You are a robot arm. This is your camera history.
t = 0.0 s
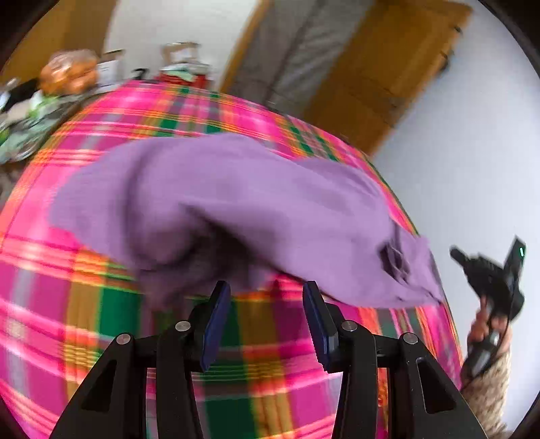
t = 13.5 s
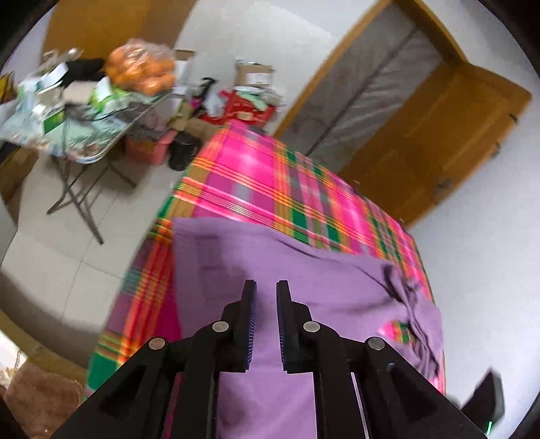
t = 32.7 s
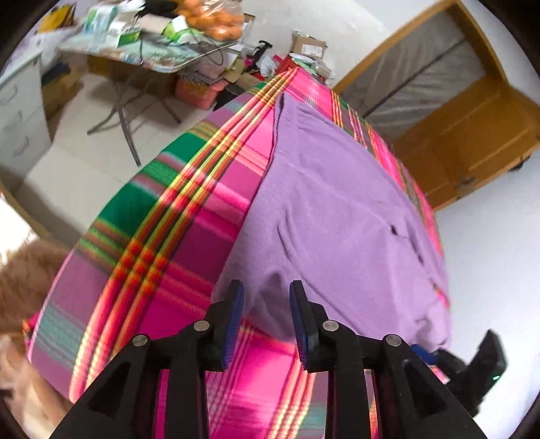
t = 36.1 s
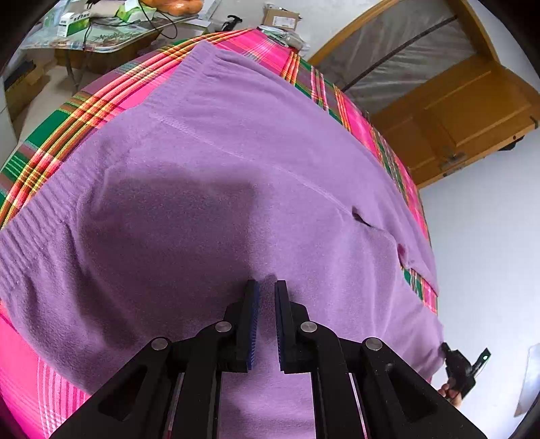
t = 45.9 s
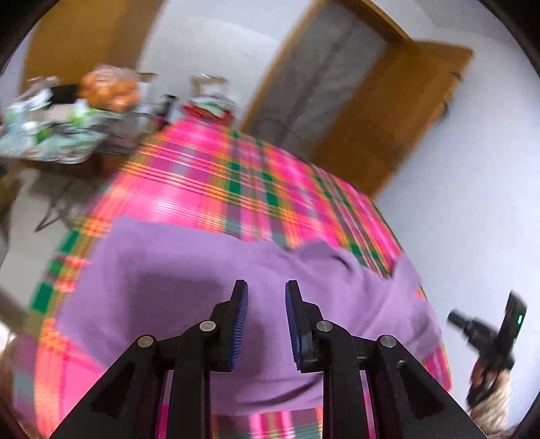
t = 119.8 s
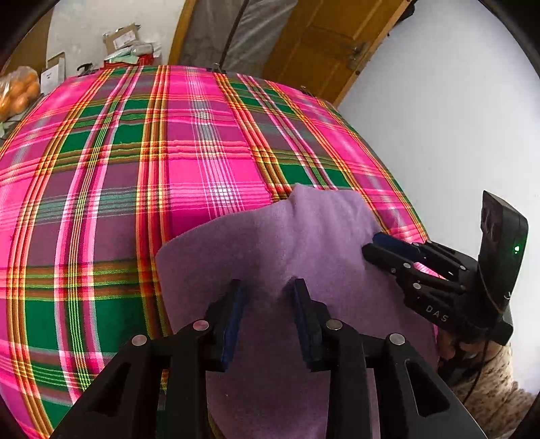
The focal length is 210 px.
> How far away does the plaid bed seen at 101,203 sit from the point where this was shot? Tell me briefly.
13.4 cm.
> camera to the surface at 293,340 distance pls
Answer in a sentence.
It's about 11.1 cm away.
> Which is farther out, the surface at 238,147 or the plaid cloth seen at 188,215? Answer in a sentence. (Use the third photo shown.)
The surface at 238,147 is more distant.
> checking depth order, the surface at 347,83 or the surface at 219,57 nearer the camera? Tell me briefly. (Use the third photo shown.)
The surface at 219,57, by the look of it.
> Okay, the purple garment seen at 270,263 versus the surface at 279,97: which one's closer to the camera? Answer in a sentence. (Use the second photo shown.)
The purple garment seen at 270,263 is in front.
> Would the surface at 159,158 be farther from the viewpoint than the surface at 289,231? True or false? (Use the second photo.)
true
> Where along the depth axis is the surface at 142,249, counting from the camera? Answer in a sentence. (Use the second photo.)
The surface at 142,249 sits about 18.6 cm away.
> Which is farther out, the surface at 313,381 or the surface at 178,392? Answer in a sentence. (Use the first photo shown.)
It's the surface at 313,381.
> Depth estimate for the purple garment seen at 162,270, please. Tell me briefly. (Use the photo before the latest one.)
17.6 cm, roughly.
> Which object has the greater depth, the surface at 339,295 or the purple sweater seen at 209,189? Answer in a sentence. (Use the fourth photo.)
The surface at 339,295 is further.
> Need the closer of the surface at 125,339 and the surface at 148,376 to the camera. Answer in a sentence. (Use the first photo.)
The surface at 125,339 is nearer.
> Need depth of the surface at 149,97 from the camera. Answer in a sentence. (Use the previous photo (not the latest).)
I'd estimate 109.5 cm.
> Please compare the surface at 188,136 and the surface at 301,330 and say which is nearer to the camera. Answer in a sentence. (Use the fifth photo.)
The surface at 301,330 is the nearer one.
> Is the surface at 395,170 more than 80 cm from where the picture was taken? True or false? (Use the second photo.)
true
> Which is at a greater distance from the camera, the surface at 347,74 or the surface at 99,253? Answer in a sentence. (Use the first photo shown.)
It would be the surface at 347,74.
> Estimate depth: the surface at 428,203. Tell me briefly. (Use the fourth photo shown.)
About 107.7 cm from the camera.
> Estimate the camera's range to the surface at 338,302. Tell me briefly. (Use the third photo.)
17.2 cm from the camera.
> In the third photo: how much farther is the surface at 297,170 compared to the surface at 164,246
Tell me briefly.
Around 7.9 cm, I think.
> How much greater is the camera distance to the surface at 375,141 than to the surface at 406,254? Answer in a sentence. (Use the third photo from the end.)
The surface at 375,141 is farther by 17.0 cm.
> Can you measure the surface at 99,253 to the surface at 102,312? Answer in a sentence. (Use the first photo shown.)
They're about 4.7 cm apart.
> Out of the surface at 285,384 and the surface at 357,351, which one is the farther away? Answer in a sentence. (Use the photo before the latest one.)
The surface at 285,384 lies farther out.
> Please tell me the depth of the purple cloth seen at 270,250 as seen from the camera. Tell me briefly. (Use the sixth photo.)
13.4 cm, roughly.
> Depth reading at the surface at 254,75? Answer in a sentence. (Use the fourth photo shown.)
I'd estimate 18.7 cm.
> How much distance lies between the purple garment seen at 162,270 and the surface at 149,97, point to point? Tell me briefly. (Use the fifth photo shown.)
About 156.9 cm.
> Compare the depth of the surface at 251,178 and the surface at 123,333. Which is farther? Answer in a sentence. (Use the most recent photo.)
My answer is the surface at 251,178.
